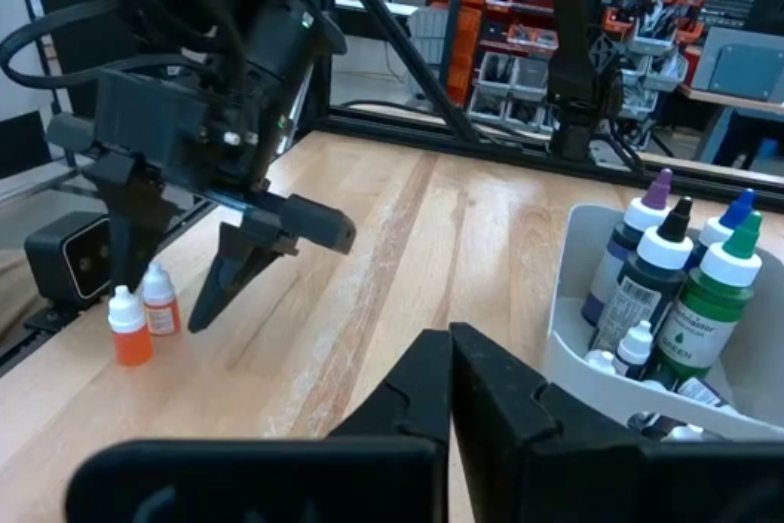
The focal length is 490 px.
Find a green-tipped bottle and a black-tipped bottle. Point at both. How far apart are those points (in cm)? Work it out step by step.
Green-tipped bottle: at (704, 315), depth ≈ 28.1 cm
Black-tipped bottle: at (652, 277), depth ≈ 28.4 cm
Offset across the image ≈ 3.7 cm
Depth offset = 28.4 - 28.1 = 0.3 cm
Total distance = √(offset across the image² + depth offset²) = √(3.7² + 0.3²) = 3.7 cm
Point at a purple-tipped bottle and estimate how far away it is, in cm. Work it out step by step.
Position in the image: (648, 210)
Opposite edges: (582, 309), (672, 173)
Apparent size = √((672 - 582)² + (309 - 173)²) = 163 px
Physical size ≈ 11.4 cm
Distance = focal length · physical size / apparent size = 490 · 11.4 / 163 = 34.3 cm
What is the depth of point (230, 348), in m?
0.300
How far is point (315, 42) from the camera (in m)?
0.286
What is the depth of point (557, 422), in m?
0.063
